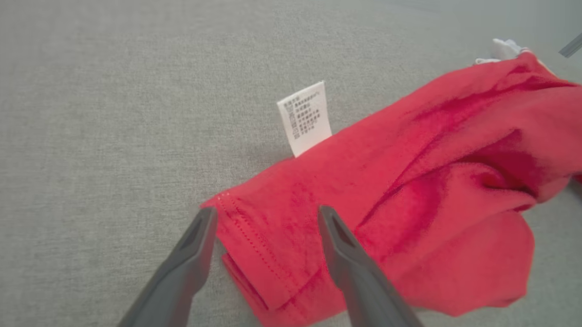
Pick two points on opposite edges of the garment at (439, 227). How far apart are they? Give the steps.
True size ≈ 12.3 cm
Edges: (378, 111), (481, 307)
Size in the image = √((481 - 378)² + (307 - 111)²) = 221 px
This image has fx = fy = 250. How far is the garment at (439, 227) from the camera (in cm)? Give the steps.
Distance from the camera = focal length × true size / size in the image = 250 × 12.3 / 221 = 13.9 cm
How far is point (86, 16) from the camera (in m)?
0.199
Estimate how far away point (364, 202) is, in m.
0.138
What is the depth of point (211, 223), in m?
0.095
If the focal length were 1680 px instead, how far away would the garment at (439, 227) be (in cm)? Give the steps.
Distance from the camera = focal length × true size / size in the image = 1680 × 12.3 / 221 = 93.5 cm
